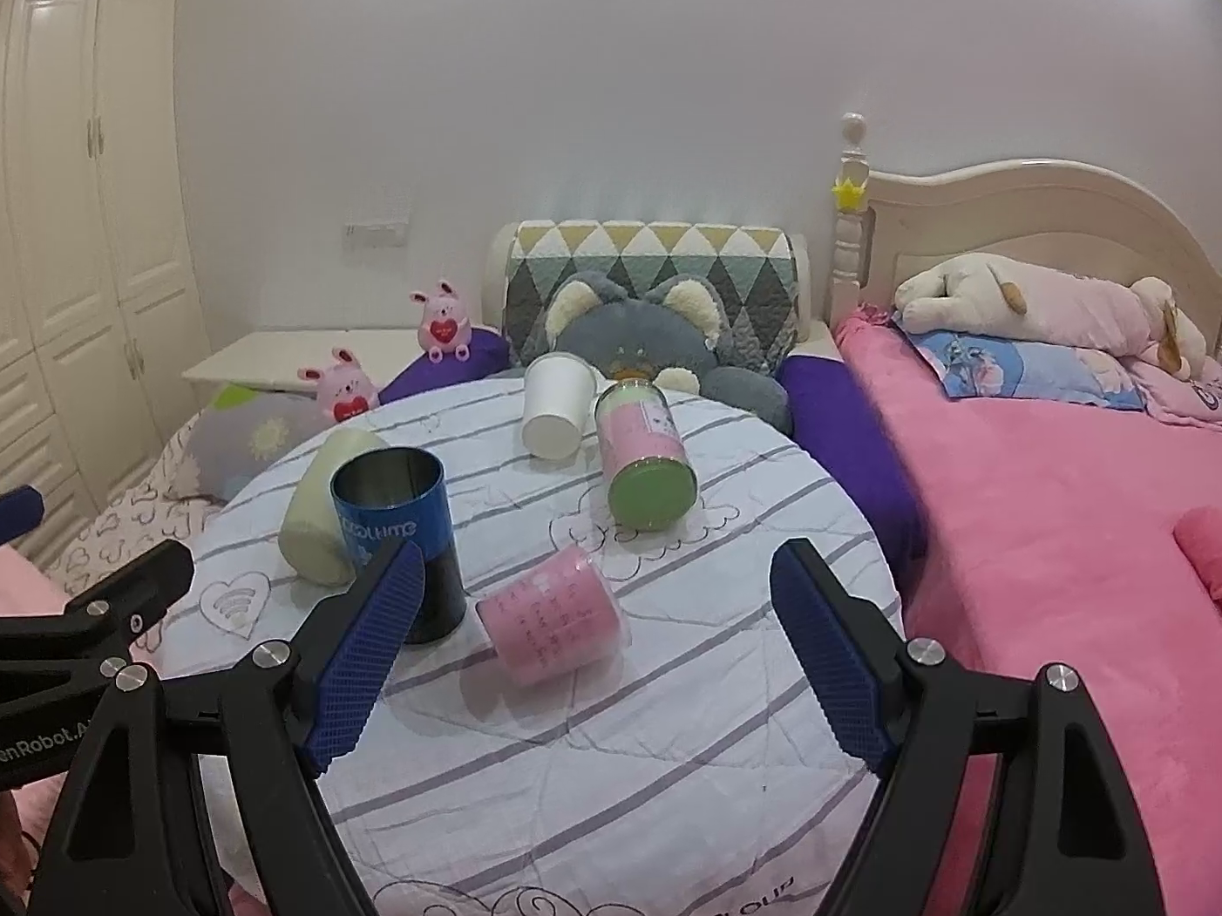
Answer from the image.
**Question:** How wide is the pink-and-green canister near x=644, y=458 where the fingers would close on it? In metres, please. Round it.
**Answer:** 0.06 m

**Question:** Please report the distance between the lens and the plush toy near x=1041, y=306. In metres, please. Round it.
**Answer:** 0.90 m

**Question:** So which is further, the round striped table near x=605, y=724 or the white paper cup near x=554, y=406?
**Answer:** the white paper cup

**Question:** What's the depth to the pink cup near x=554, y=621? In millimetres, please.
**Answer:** 257 mm

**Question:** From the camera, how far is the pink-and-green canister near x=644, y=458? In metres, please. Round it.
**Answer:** 0.37 m

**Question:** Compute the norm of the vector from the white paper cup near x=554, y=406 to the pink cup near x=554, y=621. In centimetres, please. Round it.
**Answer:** 24 cm

